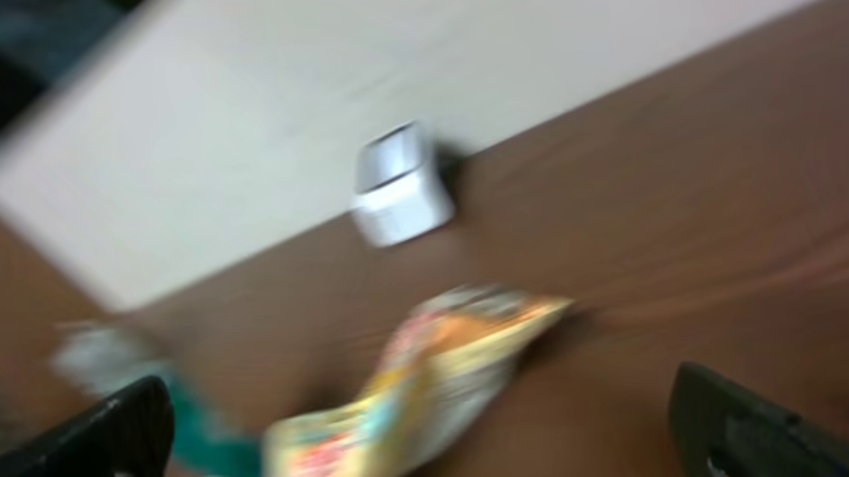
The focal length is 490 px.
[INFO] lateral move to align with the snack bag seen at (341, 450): left by 1.4 inches
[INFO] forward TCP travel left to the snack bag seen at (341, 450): 4.2 inches
